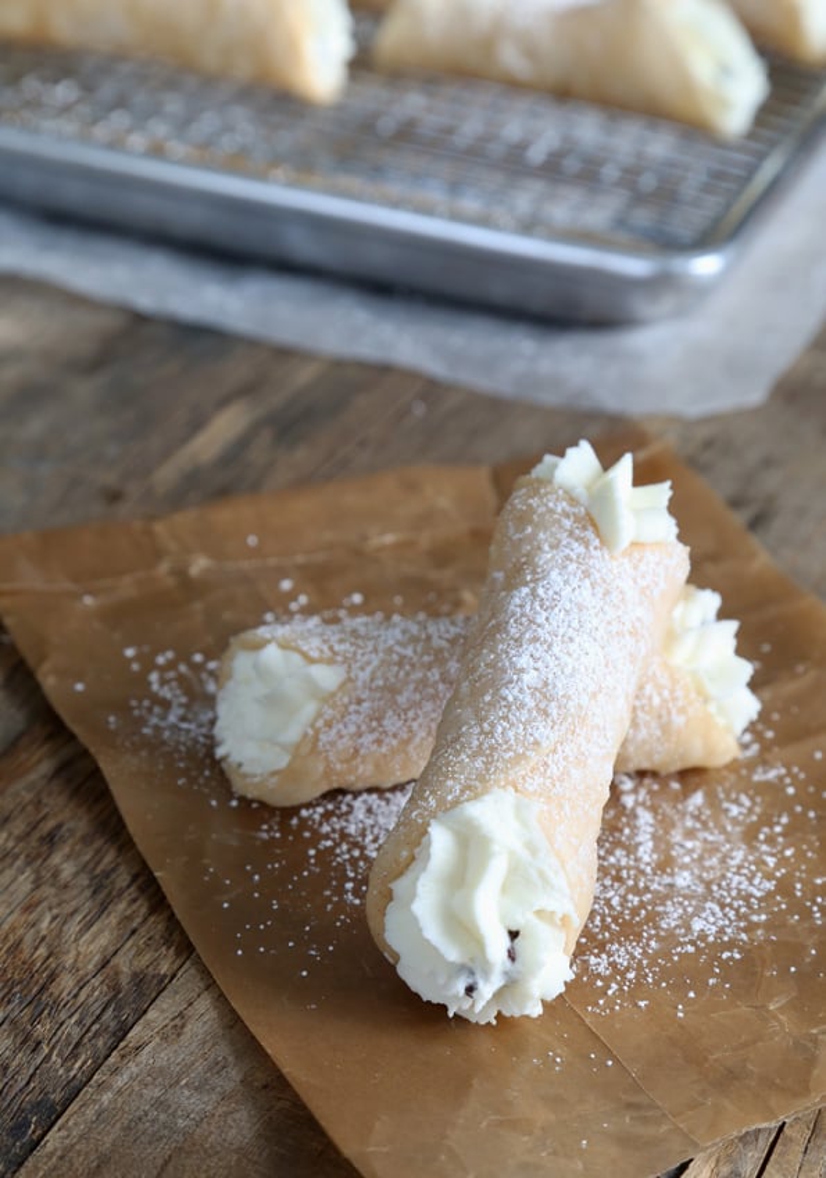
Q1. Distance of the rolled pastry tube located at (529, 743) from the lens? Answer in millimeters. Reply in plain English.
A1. The rolled pastry tube located at (529, 743) has a depth from the camera of 416 millimeters.

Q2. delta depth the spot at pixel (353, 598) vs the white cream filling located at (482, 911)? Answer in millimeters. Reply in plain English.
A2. The depth gap between the white cream filling located at (482, 911) and the farther spot at pixel (353, 598) is 135 millimeters.

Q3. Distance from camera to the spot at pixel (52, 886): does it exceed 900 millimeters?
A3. no

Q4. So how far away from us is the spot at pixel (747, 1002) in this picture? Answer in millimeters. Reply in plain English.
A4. The range from the camera to the spot at pixel (747, 1002) is 429 millimeters.

